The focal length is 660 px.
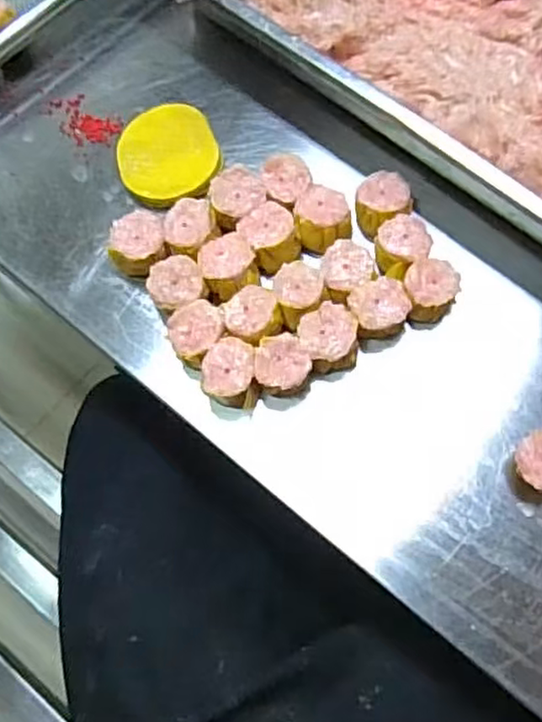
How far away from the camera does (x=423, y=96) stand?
1.474 feet

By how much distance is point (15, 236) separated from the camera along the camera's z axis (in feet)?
1.594

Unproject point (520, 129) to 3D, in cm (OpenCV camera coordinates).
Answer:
(16.5, -15.4, 42.9)

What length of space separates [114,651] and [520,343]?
0.406 m

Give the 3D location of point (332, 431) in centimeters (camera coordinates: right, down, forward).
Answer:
(5.4, 6.2, 58.6)

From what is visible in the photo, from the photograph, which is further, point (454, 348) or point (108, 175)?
point (454, 348)

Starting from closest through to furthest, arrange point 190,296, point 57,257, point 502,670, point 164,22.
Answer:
point 502,670 < point 190,296 < point 57,257 < point 164,22

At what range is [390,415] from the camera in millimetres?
593

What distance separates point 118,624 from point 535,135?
17.23 inches

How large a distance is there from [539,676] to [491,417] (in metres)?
0.244

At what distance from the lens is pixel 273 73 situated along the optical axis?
1.723 ft

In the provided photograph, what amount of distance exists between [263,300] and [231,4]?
8.61 inches

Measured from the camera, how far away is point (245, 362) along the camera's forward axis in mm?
417

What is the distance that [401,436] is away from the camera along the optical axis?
0.590m

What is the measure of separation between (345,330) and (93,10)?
0.364m

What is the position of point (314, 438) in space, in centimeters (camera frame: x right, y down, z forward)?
(3.8, 6.8, 58.1)

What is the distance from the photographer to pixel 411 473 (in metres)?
0.582

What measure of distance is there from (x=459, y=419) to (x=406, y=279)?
0.688 feet

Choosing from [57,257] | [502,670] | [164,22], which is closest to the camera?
[502,670]

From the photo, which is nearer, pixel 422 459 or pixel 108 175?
pixel 108 175

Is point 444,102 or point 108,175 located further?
point 108,175

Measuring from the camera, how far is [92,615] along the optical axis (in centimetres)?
49.2

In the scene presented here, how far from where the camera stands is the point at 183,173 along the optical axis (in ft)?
1.602
